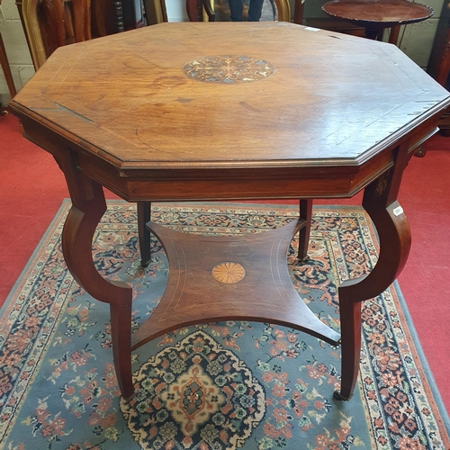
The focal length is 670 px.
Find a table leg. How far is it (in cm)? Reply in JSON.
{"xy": [382, 269], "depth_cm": 166.2}
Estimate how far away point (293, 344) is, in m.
2.128
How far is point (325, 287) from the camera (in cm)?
235.2
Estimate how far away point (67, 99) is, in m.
1.623
